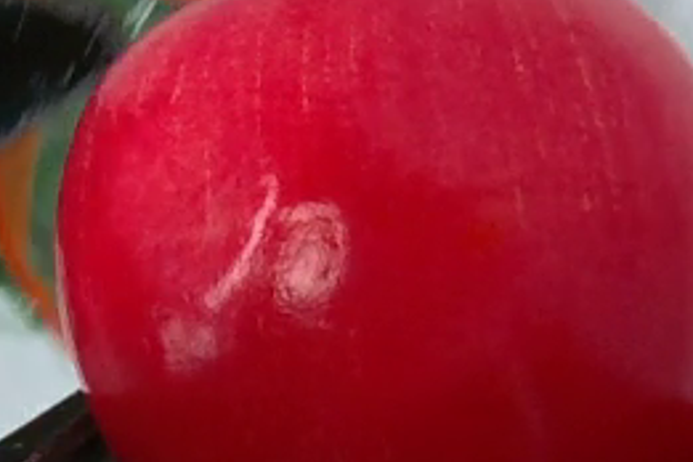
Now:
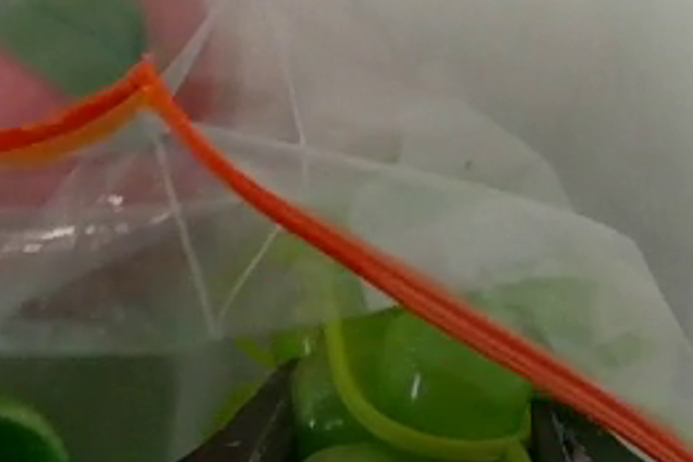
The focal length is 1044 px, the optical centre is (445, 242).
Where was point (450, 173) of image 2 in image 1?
hidden
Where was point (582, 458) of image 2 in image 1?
on the gripper
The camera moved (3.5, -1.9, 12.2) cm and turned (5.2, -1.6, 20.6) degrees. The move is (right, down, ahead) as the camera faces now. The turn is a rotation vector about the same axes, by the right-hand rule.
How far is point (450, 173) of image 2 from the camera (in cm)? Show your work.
Match in image 1: hidden, so can't triangulate
Depth by eye ≈ 18.4 cm
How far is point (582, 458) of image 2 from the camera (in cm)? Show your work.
Match in image 1: it moves with the camera, so can't triangulate
Depth by eye ≈ 10.6 cm
